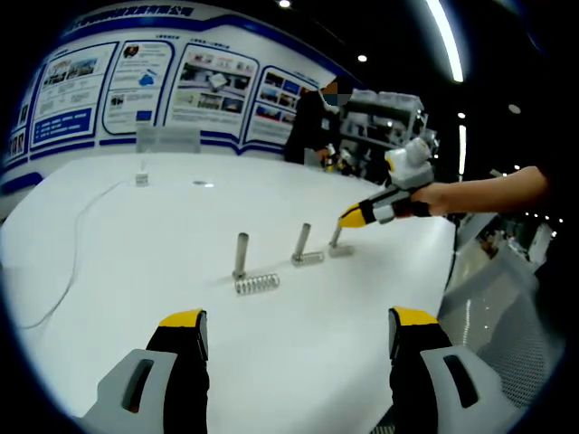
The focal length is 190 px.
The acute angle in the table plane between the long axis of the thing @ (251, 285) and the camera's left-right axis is 31°.
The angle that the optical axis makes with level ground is 22°.
